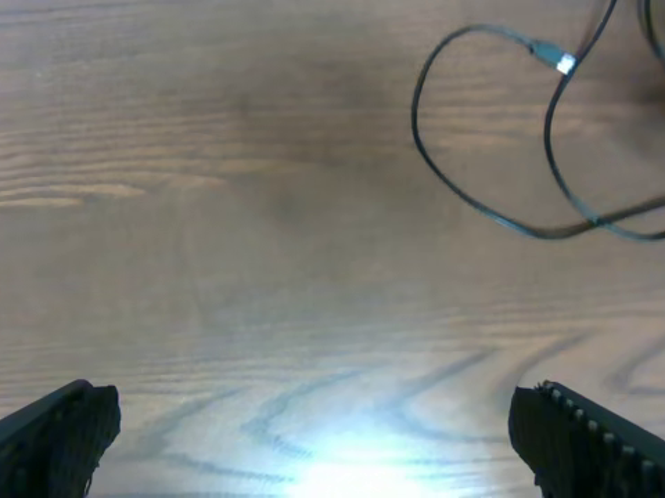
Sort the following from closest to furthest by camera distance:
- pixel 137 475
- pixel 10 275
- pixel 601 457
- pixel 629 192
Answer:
pixel 601 457, pixel 137 475, pixel 10 275, pixel 629 192

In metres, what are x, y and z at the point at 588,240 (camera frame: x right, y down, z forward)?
(0.227, -0.008, 0.406)

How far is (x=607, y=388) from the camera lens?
38.4 centimetres

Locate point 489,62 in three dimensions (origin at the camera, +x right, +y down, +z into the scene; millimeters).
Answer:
(150, -178, 434)

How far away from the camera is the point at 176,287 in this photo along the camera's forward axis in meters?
0.388

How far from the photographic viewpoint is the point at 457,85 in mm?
429

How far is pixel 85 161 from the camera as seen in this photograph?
405 mm

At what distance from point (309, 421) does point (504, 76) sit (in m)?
0.362

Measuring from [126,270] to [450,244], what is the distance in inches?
11.28

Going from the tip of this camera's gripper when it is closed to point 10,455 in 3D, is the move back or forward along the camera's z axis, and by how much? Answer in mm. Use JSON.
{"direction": "back", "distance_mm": 32}

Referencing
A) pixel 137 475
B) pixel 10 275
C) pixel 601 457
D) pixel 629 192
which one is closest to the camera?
pixel 601 457

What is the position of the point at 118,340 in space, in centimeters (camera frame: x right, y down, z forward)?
(-18.4, 7.9, 37.8)

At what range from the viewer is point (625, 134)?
0.425m

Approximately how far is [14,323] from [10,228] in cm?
8.5

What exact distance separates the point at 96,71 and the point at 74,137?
0.228ft

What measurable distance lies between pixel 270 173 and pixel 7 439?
356 mm

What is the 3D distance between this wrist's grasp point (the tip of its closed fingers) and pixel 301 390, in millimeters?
295

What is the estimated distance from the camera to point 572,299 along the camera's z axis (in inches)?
15.60

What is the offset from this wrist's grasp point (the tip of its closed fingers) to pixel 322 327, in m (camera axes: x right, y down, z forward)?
(-0.005, 0.033, 0.291)

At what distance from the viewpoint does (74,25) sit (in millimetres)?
429

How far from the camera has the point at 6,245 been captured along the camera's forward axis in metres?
0.389

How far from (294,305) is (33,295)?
0.750 ft

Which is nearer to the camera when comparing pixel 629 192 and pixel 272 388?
pixel 272 388

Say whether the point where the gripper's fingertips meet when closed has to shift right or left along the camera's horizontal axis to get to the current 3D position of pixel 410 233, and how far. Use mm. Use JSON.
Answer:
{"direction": "right", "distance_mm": 73}

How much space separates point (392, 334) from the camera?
0.387m

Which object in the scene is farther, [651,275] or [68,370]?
[651,275]

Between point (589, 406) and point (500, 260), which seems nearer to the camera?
point (589, 406)
